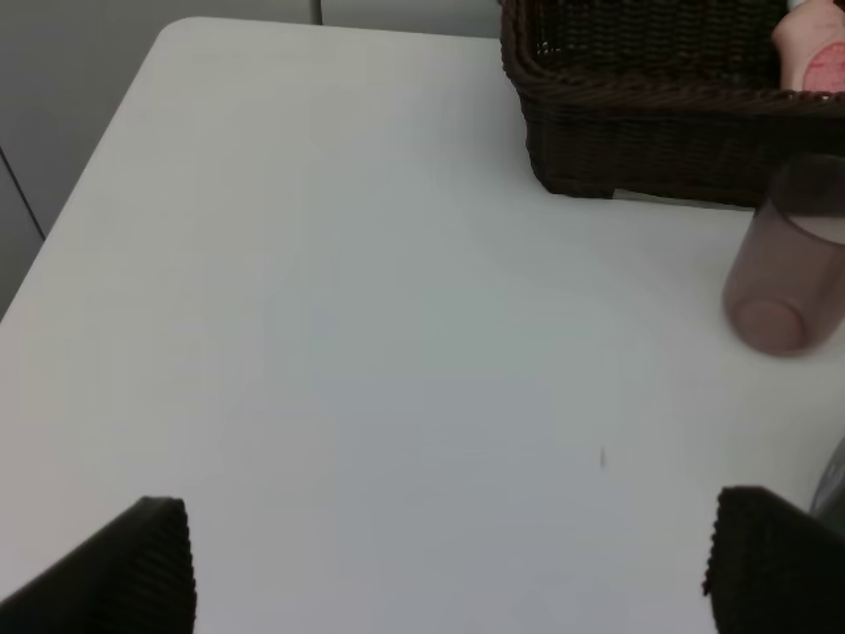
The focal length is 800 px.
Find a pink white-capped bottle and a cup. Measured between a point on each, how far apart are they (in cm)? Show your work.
Pink white-capped bottle: at (808, 38), depth ≈ 53.2 cm
Cup: at (784, 287), depth ≈ 41.7 cm
Offset in the image plane ≈ 18.1 cm
Depth offset = 53.2 - 41.7 = 11.5 cm
Distance = sqrt(offset in the image plane^2 + depth offset^2) = sqrt(18.1^2 + 11.5^2) = 21.4 cm
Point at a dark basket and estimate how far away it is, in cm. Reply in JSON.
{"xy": [650, 95], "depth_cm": 44.8}
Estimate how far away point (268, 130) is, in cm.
57.2
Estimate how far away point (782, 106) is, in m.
0.442
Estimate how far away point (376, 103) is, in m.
0.594
